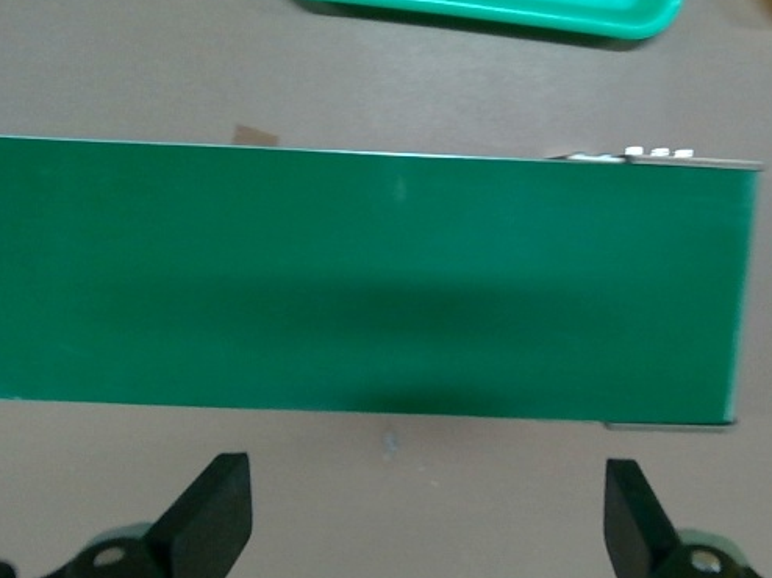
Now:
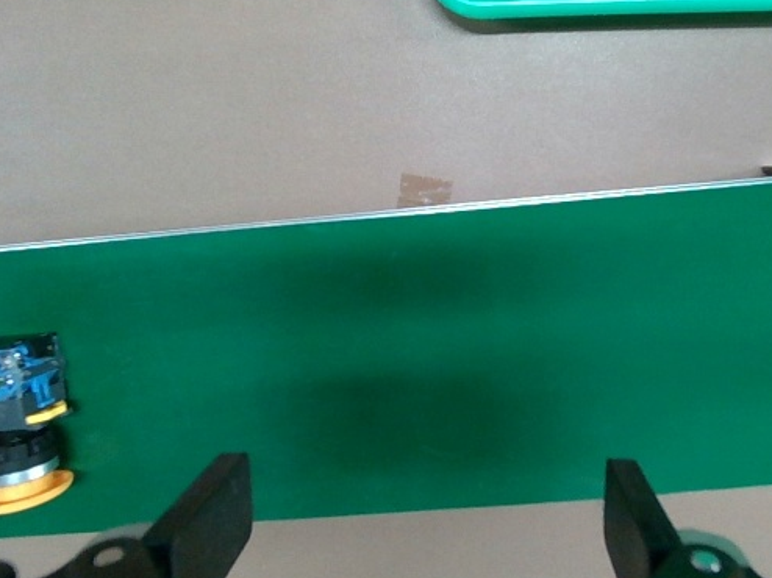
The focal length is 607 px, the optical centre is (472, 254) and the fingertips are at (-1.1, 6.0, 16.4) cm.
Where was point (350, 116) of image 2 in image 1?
[196, 67]
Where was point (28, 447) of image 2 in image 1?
out of view
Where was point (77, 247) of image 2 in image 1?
out of view
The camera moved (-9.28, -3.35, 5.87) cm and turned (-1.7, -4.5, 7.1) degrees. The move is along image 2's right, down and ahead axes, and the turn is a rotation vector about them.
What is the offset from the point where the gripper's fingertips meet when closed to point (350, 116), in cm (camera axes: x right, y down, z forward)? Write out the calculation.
Same point in image 1: (196, 67)
Lens distortion: small
With the camera's turn undone = (196, 67) rotated by (1.7, 4.5, -7.1) degrees = (228, 86)
Parallax in x = 228 - 350 = -122 px
Pixels from centre = 228 - 472 = -244 px
Depth = (focal length × move right - pixels from centre × move ahead) / parallax = (607 × (-9.28) - (-244) × 5.87) / (-122) = (-5632.96 - (-1432.28)) / (-122) = -4200.68 / (-122) = 34.4 cm
Right of the camera = (x - centre x) × depth / focal length = (350 - 472) × 34.4 / 607 = -6.9 cm
Down from the camera = (y - centre y) × depth / focal length = (116 - 254) × 34.4 / 607 = -7.8 cm
From the fingertips = (right, down, depth) - fingertips = (-6.9, -7.8, 34.4) - (-1.1, 6.0, 16.4) = (-5.8, -13.8, 18.0) cm
Is that point where the fingertips would close? no
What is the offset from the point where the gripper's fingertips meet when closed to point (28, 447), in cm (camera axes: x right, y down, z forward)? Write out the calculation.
Same point in image 1: out of view, so can't triangulate
Depth by eye ≈ 28.4 cm
Right of the camera ≈ -21.1 cm
Down from the camera ≈ 9.2 cm
From the fingertips = (right, down, depth) - fingertips = (-21.1, 9.2, 28.4) - (-1.1, 6.0, 16.4) = (-20.0, 3.2, 12.0) cm
Is that point where the fingertips would close? no
